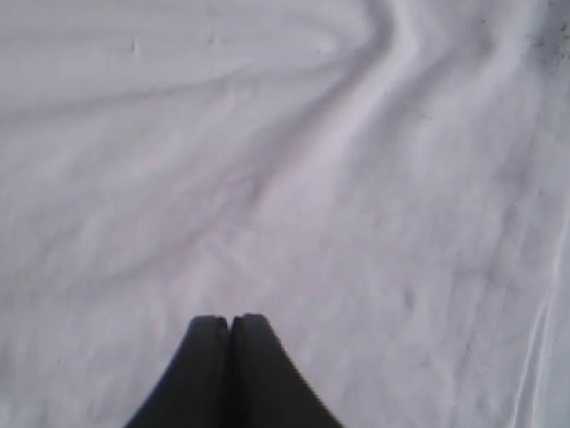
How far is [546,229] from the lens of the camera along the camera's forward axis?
0.27 meters

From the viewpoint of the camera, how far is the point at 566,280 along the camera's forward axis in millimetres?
271

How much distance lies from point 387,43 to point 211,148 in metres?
0.09

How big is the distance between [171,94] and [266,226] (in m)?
0.07

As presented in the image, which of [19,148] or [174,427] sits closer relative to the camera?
[174,427]

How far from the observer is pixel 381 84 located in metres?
0.29

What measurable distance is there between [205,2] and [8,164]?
0.379 feet

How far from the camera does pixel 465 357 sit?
269mm

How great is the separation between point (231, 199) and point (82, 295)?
76 mm

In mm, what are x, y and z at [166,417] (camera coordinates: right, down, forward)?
(-15, 25, 83)

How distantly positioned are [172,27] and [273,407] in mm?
240

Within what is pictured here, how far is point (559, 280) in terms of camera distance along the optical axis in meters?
0.27

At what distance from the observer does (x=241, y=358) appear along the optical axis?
99 millimetres

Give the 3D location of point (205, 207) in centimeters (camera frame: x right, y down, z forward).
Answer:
(-3.4, -0.3, 28.2)

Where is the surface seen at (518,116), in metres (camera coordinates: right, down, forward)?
(0.095, -0.040, 0.281)

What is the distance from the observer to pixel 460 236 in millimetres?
276

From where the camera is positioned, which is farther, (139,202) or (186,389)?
(139,202)

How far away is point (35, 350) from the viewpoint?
0.913 ft

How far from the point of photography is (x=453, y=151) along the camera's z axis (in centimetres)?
28.1

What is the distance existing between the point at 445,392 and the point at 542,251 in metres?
0.07
